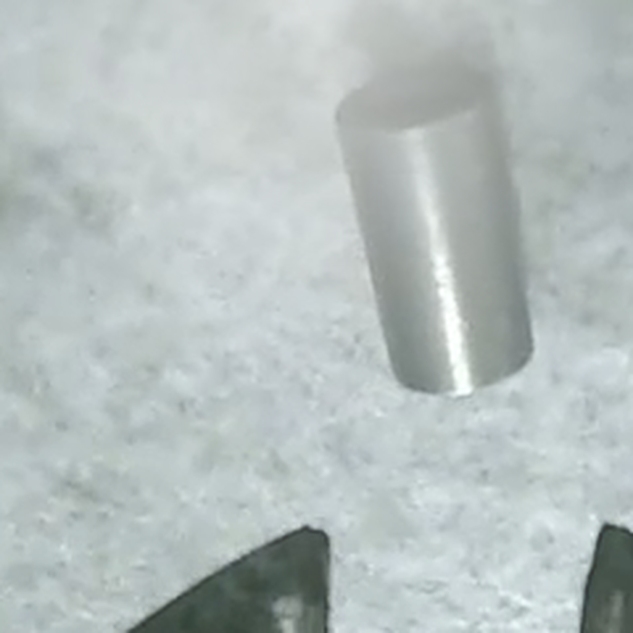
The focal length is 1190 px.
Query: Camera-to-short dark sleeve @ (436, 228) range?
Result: 130 mm.
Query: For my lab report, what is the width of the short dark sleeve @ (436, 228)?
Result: 18 mm.
